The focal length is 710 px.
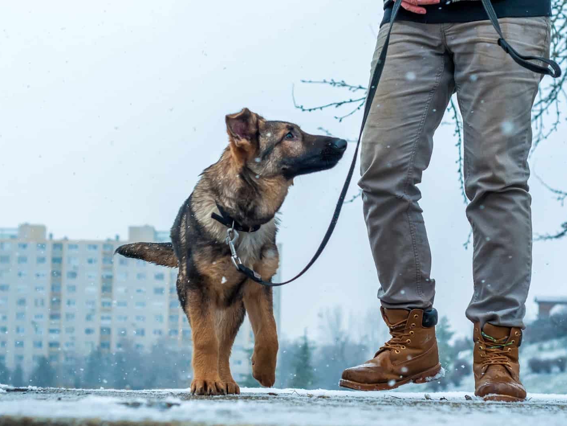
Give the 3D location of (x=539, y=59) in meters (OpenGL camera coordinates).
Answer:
(1.06, 0.63, -2.95)

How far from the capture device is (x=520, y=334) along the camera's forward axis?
2993mm

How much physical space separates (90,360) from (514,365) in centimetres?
6080

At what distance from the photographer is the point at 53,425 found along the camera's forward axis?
152cm

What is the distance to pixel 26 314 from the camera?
7049cm

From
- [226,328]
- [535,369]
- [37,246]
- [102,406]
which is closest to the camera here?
[102,406]

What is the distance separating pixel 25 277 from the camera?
70.5 m

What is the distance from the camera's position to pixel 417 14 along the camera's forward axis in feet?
10.7

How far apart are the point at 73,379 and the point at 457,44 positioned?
56526 millimetres

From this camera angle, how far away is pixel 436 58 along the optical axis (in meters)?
3.26

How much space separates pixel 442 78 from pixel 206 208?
4.25 feet

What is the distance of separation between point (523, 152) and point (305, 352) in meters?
28.3

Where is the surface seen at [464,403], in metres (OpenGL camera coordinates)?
(0.60, -0.63, -2.34)

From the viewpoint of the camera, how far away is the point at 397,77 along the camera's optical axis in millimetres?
3273

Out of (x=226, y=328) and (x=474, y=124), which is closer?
(x=474, y=124)

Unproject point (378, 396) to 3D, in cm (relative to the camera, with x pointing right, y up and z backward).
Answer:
(39, -75, -291)

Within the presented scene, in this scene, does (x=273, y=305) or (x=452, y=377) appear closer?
(x=273, y=305)

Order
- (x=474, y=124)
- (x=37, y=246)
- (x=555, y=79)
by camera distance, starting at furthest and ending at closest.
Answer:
1. (x=37, y=246)
2. (x=555, y=79)
3. (x=474, y=124)

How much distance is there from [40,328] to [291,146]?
73019 mm

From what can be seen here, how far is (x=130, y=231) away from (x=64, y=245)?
2343 cm

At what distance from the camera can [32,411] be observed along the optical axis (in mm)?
1581

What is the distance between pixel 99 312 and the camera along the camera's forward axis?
70.5 m

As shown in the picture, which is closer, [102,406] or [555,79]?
[102,406]
